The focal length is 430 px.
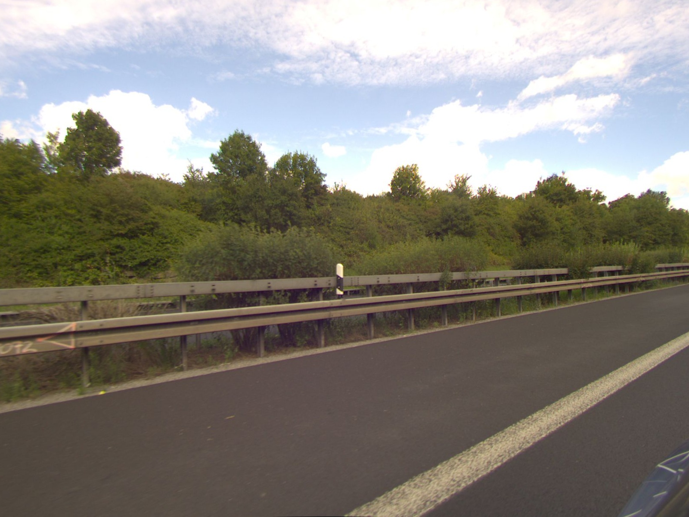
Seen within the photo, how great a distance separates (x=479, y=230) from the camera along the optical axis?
4838 centimetres

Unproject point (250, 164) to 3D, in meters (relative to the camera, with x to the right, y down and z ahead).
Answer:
(-8.49, -8.14, 38.23)

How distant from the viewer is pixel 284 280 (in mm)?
7297

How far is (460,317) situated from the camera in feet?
38.3

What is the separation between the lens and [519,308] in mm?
13470

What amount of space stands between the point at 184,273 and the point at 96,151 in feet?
100

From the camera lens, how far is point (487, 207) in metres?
60.8

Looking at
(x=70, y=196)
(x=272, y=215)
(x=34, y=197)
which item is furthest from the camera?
(x=272, y=215)

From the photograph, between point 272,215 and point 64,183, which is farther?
point 272,215

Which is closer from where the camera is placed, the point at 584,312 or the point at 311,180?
the point at 584,312

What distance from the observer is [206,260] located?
22.1ft

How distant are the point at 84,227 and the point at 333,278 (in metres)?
26.9

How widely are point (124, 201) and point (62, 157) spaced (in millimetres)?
5800

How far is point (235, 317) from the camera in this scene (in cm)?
643

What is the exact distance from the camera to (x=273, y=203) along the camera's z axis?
33610 mm

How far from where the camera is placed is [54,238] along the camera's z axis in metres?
26.3

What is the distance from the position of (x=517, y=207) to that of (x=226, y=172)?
2022 inches

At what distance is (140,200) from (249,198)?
8.06 m

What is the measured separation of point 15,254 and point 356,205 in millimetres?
30022

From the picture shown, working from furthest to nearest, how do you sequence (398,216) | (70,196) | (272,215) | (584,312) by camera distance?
(398,216), (272,215), (70,196), (584,312)

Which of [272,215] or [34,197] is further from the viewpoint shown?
[272,215]

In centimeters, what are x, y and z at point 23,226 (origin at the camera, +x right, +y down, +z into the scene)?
(-2034, -195, 2624)

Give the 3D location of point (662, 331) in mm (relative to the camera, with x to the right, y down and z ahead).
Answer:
(6232, 1386, 8657)
